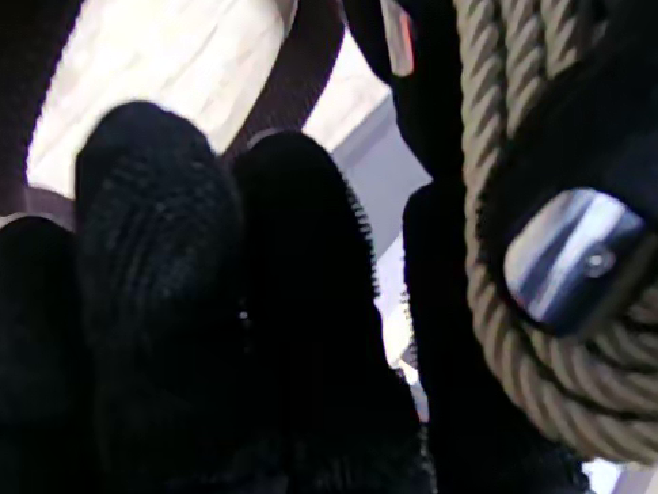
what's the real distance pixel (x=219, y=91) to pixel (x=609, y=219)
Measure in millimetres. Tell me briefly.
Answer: That's roughly 311 mm.
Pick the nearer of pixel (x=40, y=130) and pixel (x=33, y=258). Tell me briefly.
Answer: I'd say pixel (x=33, y=258).
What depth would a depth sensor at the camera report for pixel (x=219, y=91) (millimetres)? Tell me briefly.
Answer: About 369 mm from the camera.
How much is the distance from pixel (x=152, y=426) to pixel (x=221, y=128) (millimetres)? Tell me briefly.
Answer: They're about 328 mm apart.
